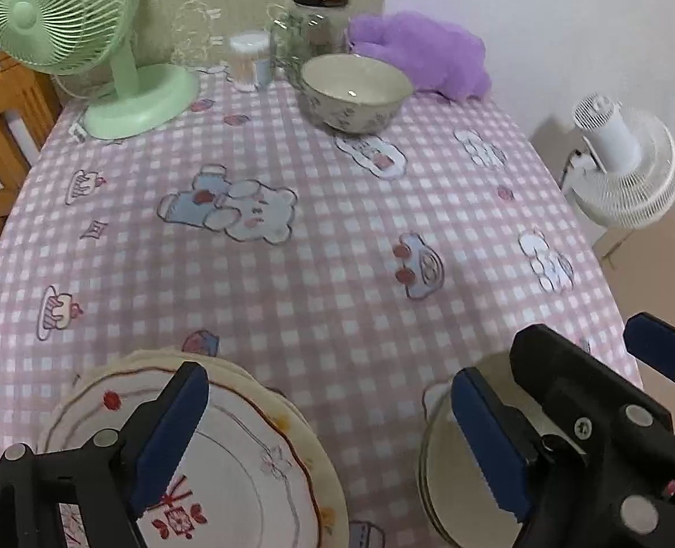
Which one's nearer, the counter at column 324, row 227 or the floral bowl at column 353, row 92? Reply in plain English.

Looking at the counter at column 324, row 227 and the floral bowl at column 353, row 92, the camera sits closer to the counter.

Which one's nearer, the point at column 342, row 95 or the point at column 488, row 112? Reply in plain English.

Looking at the point at column 342, row 95 and the point at column 488, row 112, the camera sits closer to the point at column 342, row 95.

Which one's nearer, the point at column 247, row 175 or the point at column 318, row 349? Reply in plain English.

Looking at the point at column 247, row 175 and the point at column 318, row 349, the camera sits closer to the point at column 318, row 349.

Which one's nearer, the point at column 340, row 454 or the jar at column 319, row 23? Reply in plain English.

Looking at the point at column 340, row 454 and the jar at column 319, row 23, the camera sits closer to the point at column 340, row 454.

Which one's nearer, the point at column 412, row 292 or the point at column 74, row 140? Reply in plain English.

Looking at the point at column 412, row 292 and the point at column 74, row 140, the camera sits closer to the point at column 412, row 292.

